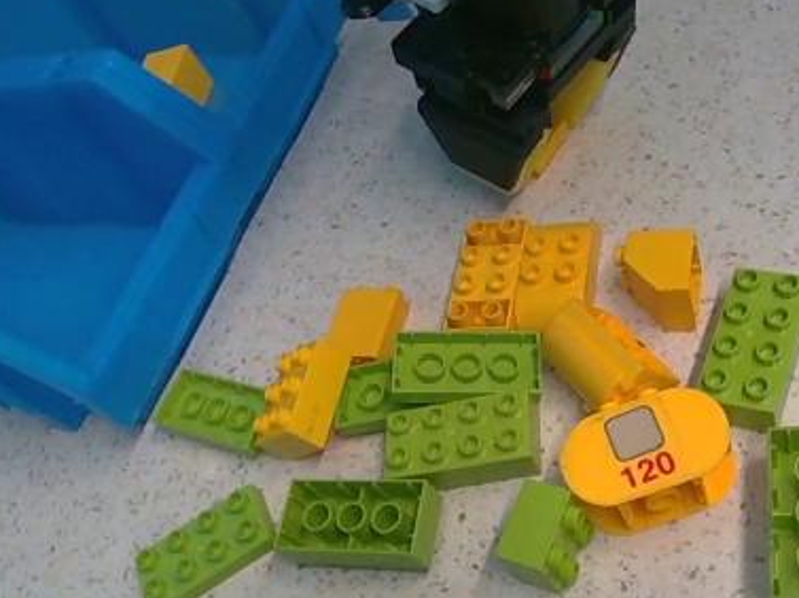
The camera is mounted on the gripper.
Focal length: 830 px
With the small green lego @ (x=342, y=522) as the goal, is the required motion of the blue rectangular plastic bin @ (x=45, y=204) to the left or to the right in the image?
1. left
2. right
2
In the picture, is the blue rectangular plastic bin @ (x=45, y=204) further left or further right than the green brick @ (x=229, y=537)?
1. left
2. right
1
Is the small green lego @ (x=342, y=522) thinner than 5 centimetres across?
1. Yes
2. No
1
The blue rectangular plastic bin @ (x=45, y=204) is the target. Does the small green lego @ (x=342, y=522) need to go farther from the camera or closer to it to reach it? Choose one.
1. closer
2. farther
2
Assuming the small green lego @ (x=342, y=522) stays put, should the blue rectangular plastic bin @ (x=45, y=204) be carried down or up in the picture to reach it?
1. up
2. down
2
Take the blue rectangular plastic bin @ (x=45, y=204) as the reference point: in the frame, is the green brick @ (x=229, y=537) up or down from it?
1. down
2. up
1
